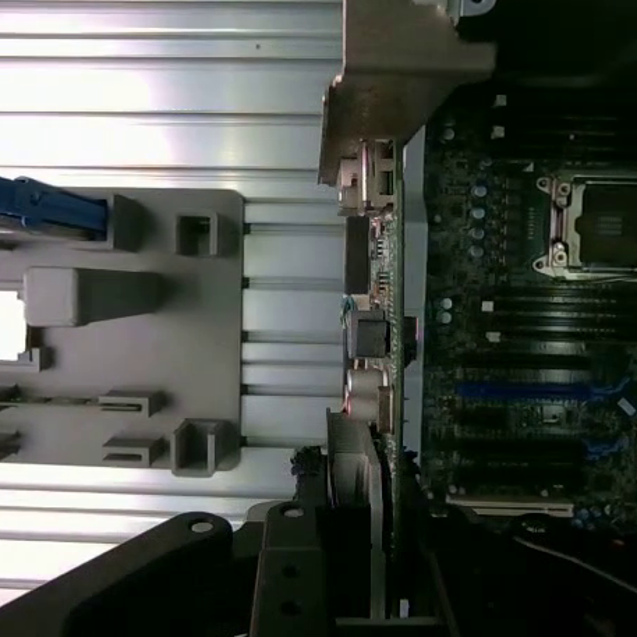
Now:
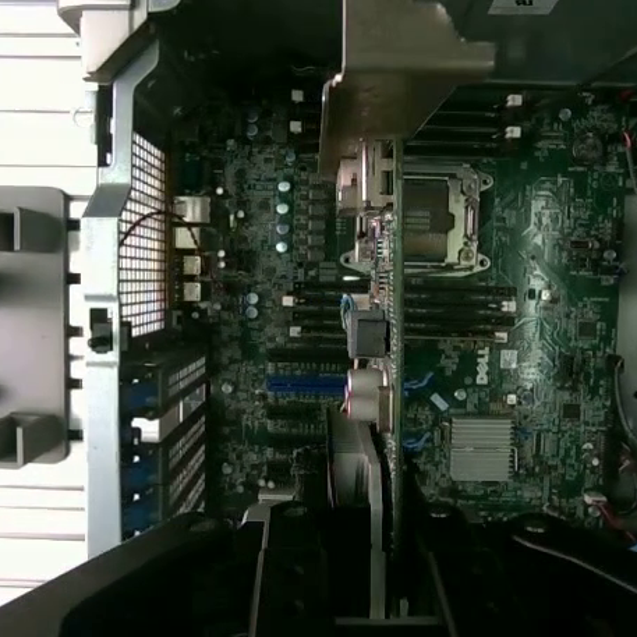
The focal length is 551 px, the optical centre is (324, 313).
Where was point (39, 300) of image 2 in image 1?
[215, 305]
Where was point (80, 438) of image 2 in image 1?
[250, 445]
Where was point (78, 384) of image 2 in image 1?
[249, 389]
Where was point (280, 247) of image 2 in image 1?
[473, 252]
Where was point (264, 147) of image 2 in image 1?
[456, 151]
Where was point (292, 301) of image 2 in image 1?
[491, 307]
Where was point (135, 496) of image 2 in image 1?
hidden
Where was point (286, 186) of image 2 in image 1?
[482, 190]
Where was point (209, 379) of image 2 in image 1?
hidden
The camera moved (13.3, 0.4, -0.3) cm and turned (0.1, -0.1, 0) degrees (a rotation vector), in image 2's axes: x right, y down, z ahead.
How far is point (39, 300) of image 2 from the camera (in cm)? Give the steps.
Same point in image 1: (215, 305)
Lens distortion: small
With the camera's turn undone = (215, 305) rotated by (-0.1, 0.1, 0) degrees = (216, 306)
Shift in x = 216 - 39 = 177 px
Pixels from centre = 216 - 324 = -108 px
Depth = (focal length * move right - pixels from centre * move ahead) / shift = (551 * 13.3 - (-108) * (-0.3)) / 177 = (7328.3 - 32.4) / 177 = 7295.9 / 177 = 41.2 cm
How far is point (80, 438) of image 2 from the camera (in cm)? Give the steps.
Same point in image 1: (250, 445)
Lens distortion: small
With the camera's turn undone = (250, 445) rotated by (-0.1, 0.1, 0) degrees = (251, 446)
Shift in x = 251 - 80 = 171 px
Pixels from centre = 251 - 324 = -73 px
Depth = (focal length * move right - pixels from centre * move ahead) / shift = (551 * 13.3 - (-73) * (-0.3)) / 171 = (7328.3 - 21.9) / 171 = 7306.4 / 171 = 42.7 cm
